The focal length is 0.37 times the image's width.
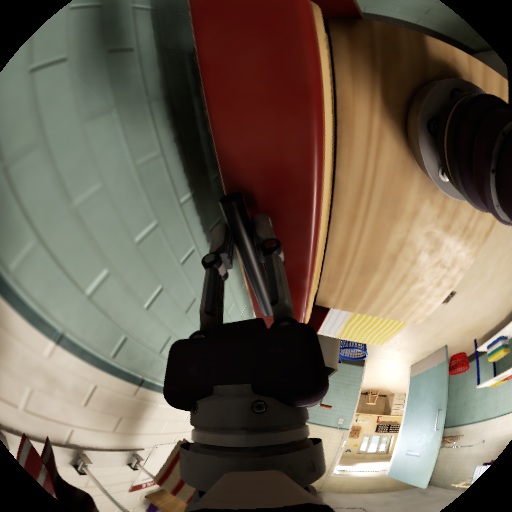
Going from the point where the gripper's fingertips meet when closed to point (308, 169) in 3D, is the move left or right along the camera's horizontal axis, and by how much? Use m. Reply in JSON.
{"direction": "right", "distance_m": 0.042}

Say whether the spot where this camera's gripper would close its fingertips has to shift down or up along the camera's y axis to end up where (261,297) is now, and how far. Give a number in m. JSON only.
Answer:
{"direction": "down", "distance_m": 0.049}

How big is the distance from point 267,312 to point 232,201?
12.2 centimetres

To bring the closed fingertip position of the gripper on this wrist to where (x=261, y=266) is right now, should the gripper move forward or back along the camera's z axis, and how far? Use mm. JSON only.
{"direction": "forward", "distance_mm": 21}

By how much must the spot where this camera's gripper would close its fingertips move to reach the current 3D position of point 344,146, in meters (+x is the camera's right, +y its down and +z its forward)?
(0.138, -0.149, 0.095)

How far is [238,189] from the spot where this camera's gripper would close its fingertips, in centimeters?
4.2

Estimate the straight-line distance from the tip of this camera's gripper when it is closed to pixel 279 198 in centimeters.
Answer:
4.0

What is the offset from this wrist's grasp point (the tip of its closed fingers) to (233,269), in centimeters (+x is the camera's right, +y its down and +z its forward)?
(-7.3, 6.0, 55.5)

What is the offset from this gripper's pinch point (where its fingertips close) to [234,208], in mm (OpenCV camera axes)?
(-4, -18, -15)

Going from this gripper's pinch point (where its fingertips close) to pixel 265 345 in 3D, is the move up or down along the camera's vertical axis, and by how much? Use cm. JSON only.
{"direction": "down", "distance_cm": 3.8}

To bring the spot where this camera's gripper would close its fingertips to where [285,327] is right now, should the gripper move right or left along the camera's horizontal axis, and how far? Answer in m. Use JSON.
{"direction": "right", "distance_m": 0.018}

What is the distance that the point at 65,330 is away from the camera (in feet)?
0.56

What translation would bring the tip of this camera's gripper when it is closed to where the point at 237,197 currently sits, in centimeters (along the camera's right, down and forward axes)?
(-0.3, -2.5, -1.5)

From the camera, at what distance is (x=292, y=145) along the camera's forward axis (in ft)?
0.33

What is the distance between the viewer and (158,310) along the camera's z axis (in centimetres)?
37.3

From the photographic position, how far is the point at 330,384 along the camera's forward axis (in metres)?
2.34

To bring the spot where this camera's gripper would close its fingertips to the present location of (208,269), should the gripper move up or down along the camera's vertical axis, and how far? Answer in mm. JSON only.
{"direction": "down", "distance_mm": 18}

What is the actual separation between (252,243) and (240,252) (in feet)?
0.04

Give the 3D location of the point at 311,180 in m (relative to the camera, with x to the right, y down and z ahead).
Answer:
(0.036, -0.049, 0.113)
